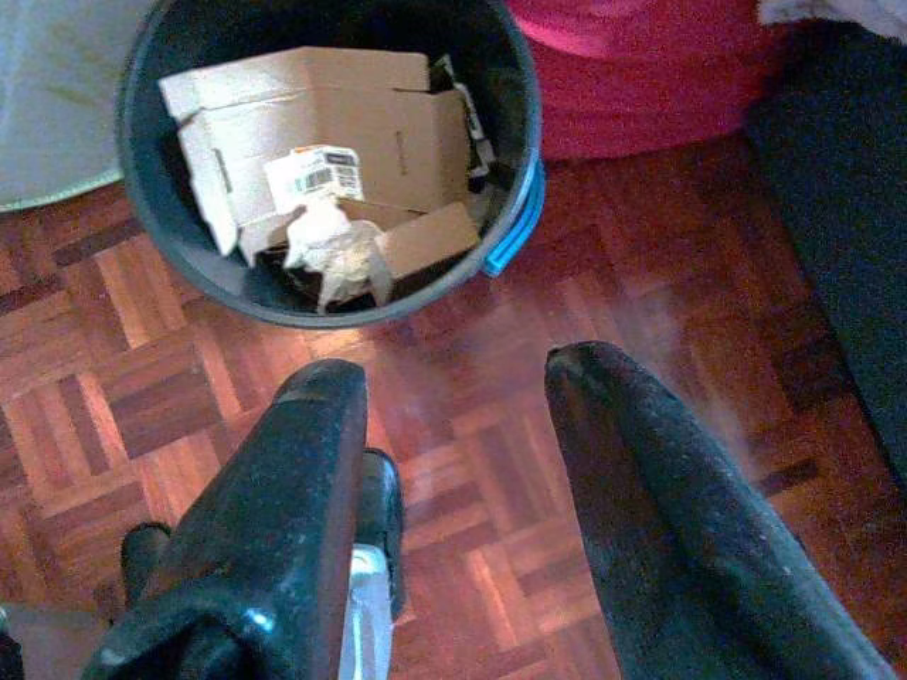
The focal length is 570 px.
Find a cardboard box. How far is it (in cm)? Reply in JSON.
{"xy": [247, 112], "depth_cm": 41.9}
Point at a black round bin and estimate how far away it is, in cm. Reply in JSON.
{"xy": [187, 34], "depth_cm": 39.2}
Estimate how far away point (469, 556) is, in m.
0.62
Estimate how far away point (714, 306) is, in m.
0.63
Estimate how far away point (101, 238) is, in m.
0.63
